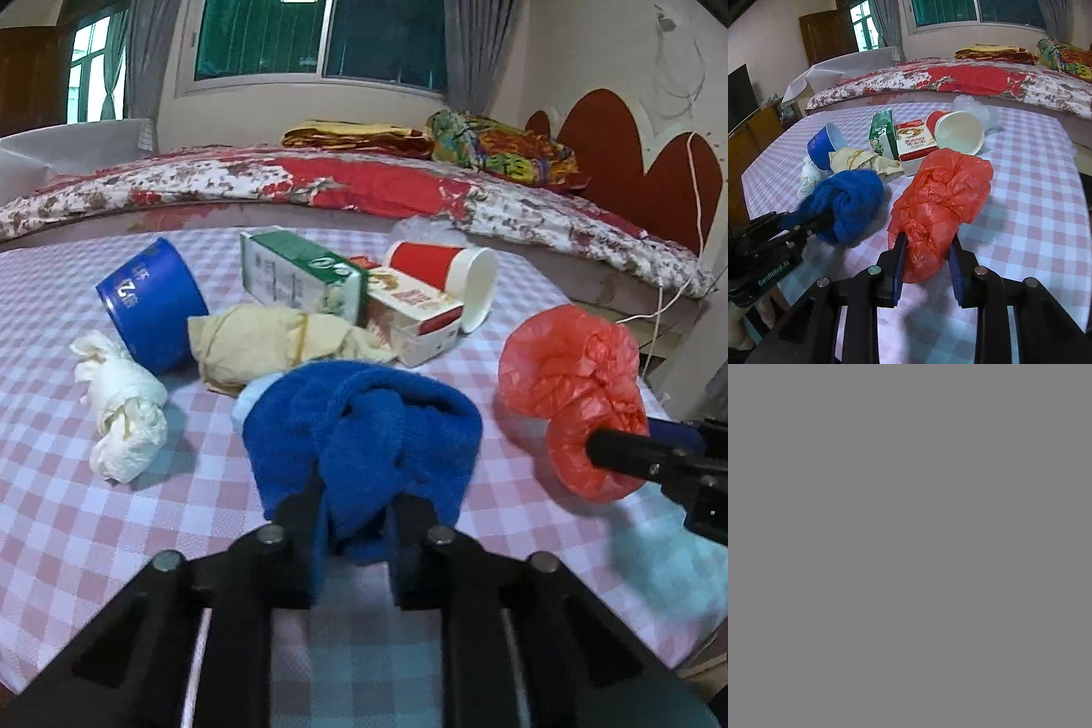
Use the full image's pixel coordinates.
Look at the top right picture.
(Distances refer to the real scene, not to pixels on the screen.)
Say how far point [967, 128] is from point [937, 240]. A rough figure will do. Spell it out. One hundred sixty-six millimetres
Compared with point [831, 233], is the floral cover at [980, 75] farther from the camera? Yes
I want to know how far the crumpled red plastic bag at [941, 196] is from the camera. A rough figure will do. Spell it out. One hundred five millimetres
